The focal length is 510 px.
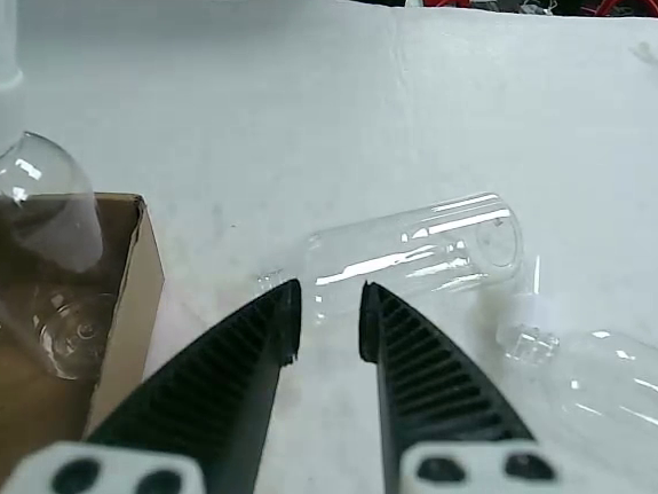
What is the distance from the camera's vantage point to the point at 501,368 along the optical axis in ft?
0.707

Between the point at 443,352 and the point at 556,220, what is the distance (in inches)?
7.26

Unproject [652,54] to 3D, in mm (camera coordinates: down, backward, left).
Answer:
(-139, -370, -235)

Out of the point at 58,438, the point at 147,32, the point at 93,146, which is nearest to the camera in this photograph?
the point at 58,438

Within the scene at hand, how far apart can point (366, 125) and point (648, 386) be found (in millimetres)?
192

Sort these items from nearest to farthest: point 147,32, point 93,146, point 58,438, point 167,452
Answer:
1. point 167,452
2. point 58,438
3. point 93,146
4. point 147,32

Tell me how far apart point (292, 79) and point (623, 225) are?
208mm

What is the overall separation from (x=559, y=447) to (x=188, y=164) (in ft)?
0.712

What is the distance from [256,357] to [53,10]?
1.189ft

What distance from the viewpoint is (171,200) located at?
0.852ft

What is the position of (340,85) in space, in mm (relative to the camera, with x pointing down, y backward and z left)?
(-102, -326, -7)

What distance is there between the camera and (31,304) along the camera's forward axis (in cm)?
21.0

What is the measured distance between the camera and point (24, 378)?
200 mm

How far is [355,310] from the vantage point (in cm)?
22.7

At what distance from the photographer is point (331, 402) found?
7.97 inches

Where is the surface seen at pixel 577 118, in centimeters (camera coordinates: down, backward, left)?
(-7.9, -31.6, -15.3)

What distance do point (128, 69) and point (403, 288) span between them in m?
0.225

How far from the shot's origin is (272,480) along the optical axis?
185 millimetres

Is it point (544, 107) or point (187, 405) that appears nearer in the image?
point (187, 405)

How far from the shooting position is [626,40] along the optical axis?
14.96 inches

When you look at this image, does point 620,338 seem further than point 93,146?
No

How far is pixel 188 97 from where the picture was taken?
311 mm
